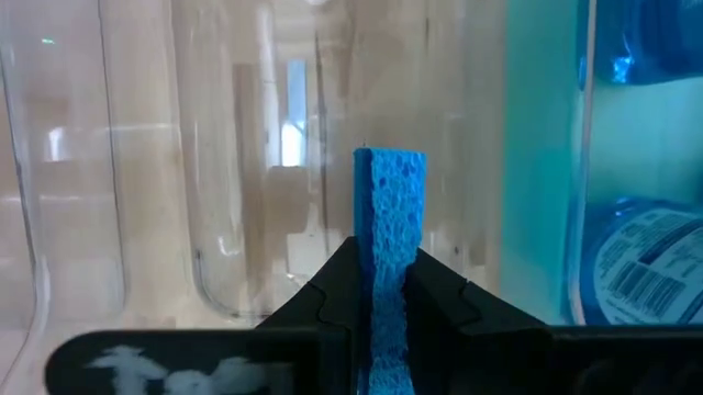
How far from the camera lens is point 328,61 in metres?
0.181

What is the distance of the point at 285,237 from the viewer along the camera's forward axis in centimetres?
19.3

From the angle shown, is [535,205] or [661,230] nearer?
[661,230]

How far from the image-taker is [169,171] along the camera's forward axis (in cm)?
18.9

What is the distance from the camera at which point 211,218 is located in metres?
0.192

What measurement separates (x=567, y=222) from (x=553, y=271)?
1.11 inches

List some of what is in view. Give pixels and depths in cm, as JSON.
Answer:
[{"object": "bright blue sponge", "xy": [390, 198], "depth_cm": 8.1}]

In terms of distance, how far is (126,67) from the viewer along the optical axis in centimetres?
18.2

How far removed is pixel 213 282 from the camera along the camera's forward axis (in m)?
0.196

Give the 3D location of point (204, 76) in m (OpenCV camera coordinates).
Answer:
(-0.074, -0.061, 0.182)

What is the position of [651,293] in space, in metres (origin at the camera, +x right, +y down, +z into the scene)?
(0.109, 0.035, 0.128)

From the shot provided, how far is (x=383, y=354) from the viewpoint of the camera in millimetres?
81

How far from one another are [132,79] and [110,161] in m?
0.045

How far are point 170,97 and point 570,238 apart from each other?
0.722ft

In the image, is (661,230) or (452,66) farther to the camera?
(452,66)

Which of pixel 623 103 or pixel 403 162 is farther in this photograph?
pixel 623 103

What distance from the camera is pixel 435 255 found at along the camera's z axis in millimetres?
193

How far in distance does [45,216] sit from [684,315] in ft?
0.940
